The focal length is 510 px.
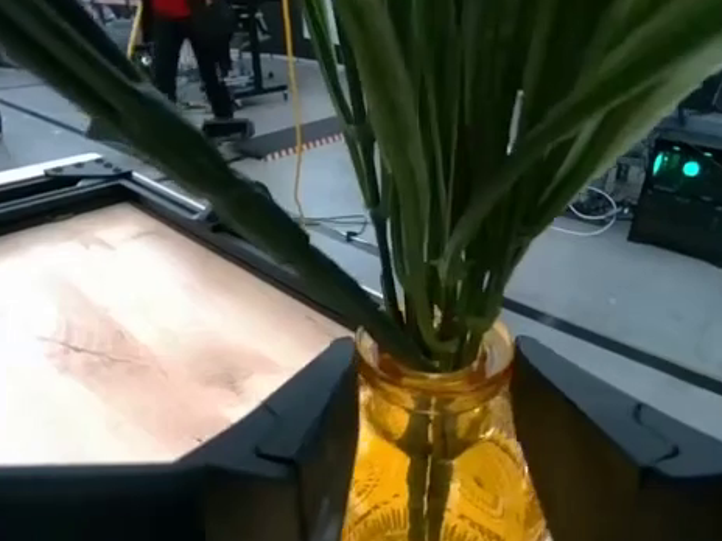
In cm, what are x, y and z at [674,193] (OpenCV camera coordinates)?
(137.7, -33.8, 212.7)

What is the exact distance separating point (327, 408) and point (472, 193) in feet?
0.123

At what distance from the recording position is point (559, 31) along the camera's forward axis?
0.062 m

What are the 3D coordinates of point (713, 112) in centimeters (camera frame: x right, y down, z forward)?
(163.1, -73.2, 222.8)

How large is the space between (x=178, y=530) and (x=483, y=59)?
62 millimetres

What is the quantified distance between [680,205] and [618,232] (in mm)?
308

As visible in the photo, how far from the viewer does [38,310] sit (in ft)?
1.145

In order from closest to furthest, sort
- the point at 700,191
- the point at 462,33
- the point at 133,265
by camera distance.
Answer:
the point at 462,33
the point at 133,265
the point at 700,191

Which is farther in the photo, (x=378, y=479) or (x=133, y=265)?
(x=133, y=265)

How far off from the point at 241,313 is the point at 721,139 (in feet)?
7.761

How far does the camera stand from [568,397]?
74 mm

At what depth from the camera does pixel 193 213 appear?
446mm

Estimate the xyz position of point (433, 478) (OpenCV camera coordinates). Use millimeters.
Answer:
(14, 40, 95)

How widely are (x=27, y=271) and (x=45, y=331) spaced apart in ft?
0.315

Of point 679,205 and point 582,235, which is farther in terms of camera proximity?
point 582,235

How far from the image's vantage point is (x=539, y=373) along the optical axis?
84mm

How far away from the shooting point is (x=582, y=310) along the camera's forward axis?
1.814 meters

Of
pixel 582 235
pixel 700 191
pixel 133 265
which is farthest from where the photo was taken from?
pixel 582 235

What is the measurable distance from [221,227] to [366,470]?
1.154 feet

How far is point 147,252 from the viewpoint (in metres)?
0.423

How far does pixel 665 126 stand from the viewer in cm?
213.8

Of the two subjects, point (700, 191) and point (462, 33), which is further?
point (700, 191)

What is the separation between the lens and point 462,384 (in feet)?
0.297
